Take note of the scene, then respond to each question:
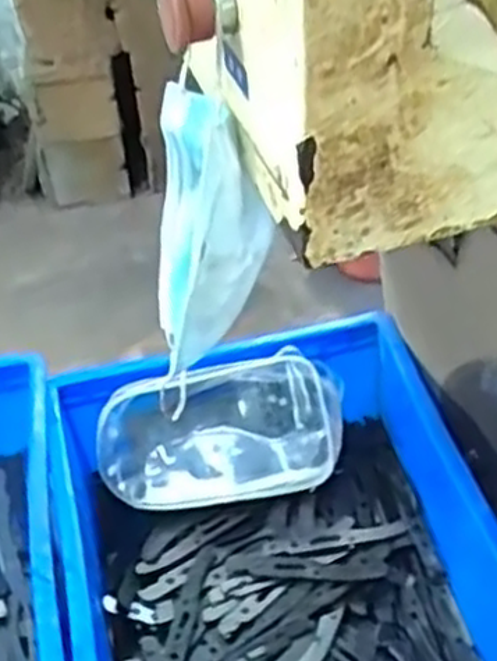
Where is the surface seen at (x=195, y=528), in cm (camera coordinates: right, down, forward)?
(-4.3, 16.0, 74.1)

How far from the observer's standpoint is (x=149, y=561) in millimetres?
719

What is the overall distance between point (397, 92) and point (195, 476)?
437 millimetres

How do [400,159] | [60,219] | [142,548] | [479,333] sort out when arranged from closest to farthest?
[400,159], [479,333], [142,548], [60,219]

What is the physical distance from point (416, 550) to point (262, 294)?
1.194m

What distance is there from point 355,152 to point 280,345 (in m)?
0.397

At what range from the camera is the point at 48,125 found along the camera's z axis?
2183mm

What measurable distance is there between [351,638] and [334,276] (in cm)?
120.3

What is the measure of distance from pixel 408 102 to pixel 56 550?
0.388 metres

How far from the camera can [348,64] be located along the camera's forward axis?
363mm

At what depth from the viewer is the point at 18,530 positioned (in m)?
0.762

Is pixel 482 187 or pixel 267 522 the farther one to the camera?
pixel 267 522

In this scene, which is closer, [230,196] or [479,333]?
[230,196]

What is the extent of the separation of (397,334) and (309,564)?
0.198m

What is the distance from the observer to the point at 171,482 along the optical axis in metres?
0.750

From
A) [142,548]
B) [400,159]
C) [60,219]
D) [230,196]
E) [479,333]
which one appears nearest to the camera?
[400,159]

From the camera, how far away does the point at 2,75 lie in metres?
2.265

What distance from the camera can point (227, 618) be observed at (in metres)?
0.689

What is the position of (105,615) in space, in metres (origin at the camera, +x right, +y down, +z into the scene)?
(-0.108, 0.215, 0.686)

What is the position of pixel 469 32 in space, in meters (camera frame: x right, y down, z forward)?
(0.087, -0.117, 0.370)

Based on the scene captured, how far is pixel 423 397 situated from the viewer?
0.715m

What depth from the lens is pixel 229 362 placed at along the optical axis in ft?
2.535

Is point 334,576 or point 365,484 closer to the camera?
point 334,576
